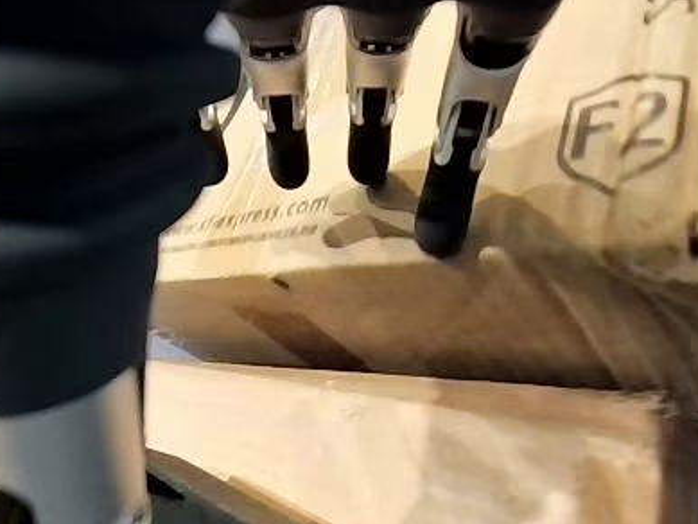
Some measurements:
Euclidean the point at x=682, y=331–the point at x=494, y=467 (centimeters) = 5.2
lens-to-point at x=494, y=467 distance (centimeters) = 13.9
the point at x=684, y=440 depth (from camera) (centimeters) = 13.4
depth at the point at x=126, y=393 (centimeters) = 6.6
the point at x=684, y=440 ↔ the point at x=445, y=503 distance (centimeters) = 5.6
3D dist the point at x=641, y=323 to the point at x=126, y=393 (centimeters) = 10.5
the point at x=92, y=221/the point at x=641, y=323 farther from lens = point at x=641, y=323
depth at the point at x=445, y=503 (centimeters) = 13.9
